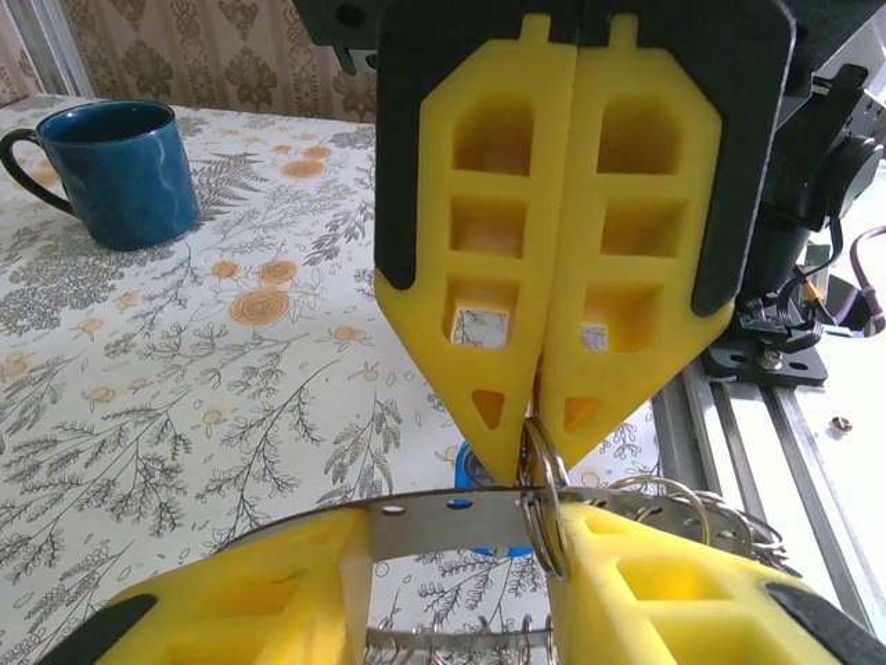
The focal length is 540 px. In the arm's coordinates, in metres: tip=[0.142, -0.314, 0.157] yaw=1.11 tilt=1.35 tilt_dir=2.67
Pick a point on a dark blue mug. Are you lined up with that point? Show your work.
Dark blue mug: pixel (118, 158)
Going straight down, the gripper lands at: (458, 530)
Gap right in the picture ≈ -0.221 m
Gap up in the picture ≈ 0.302 m
Picture right, in the arm's axes = (cos(yaw), sin(yaw)) = (cos(1.11), sin(1.11)) = (0.445, 0.896)
Picture up, in the arm's axes = (-sin(yaw), cos(yaw)) = (-0.896, 0.445)
Move = gap right × picture right + gap up × picture up = -0.221 × (0.445, 0.896) + 0.302 × (-0.896, 0.445) = (-0.369, -0.064) m
Target = tip + move = (0.142, -0.314) + (-0.369, -0.064) = (-0.227, -0.378) m
Distance to move = √((-0.369)² + (-0.064)²) = 0.375 m
Lined up (within 0.02 m)? 0.375 ≥ 0.02, so no
